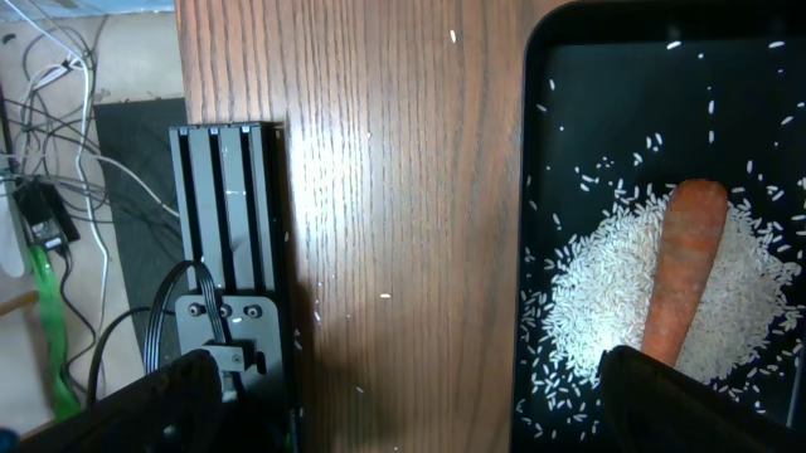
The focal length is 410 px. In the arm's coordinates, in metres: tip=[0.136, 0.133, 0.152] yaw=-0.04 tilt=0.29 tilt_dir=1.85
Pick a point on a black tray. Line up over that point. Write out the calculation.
Black tray: pixel (631, 93)
Going straight down, the gripper lands at: (429, 234)
Error right in the image ≈ 0.111 m
Error up in the image ≈ 0.084 m
Image right, in the arm's axes = (cos(yaw), sin(yaw)) = (cos(-0.04), sin(-0.04)) = (0.999, -0.040)
Image up, in the arm's axes = (-sin(yaw), cos(yaw)) = (0.040, 0.999)
Move = error right × image right + error up × image up = 0.111 × (0.999, -0.040) + 0.084 × (0.040, 0.999) = (0.114, 0.079) m
Goal = tip + move = (0.136, 0.133) + (0.114, 0.079) = (0.250, 0.212) m
Length of the move = √(0.114² + 0.079²) = 0.139 m
Lined up to begin with (within 0.02 m)? 0.139 ≥ 0.02, so no
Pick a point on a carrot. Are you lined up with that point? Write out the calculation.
Carrot: pixel (698, 203)
Going straight down, the gripper lands at: (429, 234)
Error right in the image ≈ 0.140 m
Error up in the image ≈ 0.027 m
Image right, in the arm's axes = (cos(yaw), sin(yaw)) = (cos(-0.04), sin(-0.04)) = (0.999, -0.040)
Image up, in the arm's axes = (-sin(yaw), cos(yaw)) = (0.040, 0.999)
Move = error right × image right + error up × image up = 0.140 × (0.999, -0.040) + 0.027 × (0.040, 0.999) = (0.141, 0.021) m
Goal = tip + move = (0.136, 0.133) + (0.141, 0.021) = (0.277, 0.154) m
Length of the move = √(0.141² + 0.021²) = 0.143 m
Lined up (within 0.02 m)? 0.143 ≥ 0.02, so no
